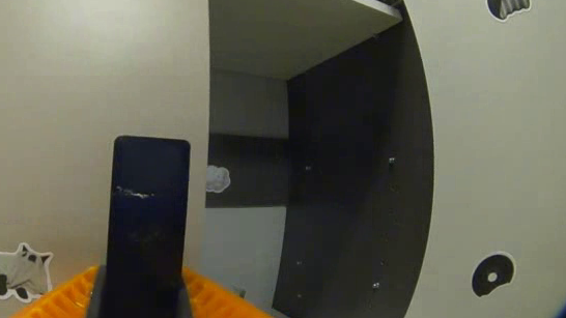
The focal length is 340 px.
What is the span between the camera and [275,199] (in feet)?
1.833

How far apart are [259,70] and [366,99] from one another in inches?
7.77

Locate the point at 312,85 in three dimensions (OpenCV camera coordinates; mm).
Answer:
(50, -124, 506)

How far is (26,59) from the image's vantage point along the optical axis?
0.115m

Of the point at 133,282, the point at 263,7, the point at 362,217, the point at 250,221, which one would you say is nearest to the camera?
the point at 133,282

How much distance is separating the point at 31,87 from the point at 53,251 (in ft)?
0.300

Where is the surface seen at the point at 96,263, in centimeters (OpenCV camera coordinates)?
(-8.1, 5.9, 13.1)

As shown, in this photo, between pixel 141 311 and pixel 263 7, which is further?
pixel 263 7

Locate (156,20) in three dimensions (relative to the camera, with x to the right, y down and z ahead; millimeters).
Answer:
(-63, -85, 153)

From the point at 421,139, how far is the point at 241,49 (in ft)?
0.874

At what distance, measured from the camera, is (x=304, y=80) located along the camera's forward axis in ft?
1.727

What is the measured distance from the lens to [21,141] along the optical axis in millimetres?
114

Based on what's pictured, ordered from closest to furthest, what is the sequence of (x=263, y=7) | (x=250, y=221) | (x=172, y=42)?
1. (x=172, y=42)
2. (x=263, y=7)
3. (x=250, y=221)

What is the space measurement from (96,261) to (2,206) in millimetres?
54

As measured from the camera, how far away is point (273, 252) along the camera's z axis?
55.9 cm

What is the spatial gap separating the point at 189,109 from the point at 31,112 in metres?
0.079

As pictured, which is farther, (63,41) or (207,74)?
(207,74)

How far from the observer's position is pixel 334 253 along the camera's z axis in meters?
0.440

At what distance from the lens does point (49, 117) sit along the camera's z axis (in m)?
0.122

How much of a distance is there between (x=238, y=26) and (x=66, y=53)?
0.848ft

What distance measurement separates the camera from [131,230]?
0.111 meters

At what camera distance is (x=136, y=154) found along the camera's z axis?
113 mm

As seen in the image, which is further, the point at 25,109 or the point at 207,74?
the point at 207,74
